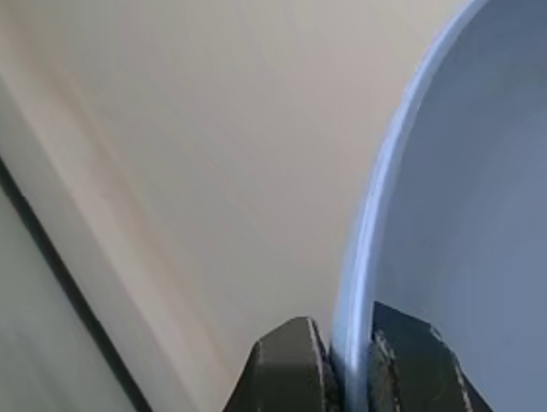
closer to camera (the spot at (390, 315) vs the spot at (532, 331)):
the spot at (390, 315)
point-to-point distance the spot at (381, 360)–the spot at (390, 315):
0.8 centimetres
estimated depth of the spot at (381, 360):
7.8 centimetres
